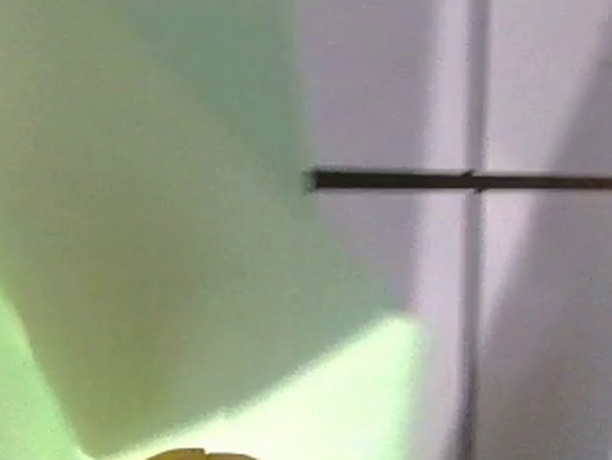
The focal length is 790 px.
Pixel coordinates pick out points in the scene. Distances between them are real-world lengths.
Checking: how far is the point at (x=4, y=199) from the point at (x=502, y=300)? 13.3 centimeters
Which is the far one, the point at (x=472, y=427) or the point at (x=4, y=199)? The point at (x=472, y=427)
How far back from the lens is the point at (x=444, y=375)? 17.1 centimeters
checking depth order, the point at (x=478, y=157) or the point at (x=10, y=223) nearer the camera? The point at (x=10, y=223)
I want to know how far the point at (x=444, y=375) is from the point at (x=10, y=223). 11.4 centimeters
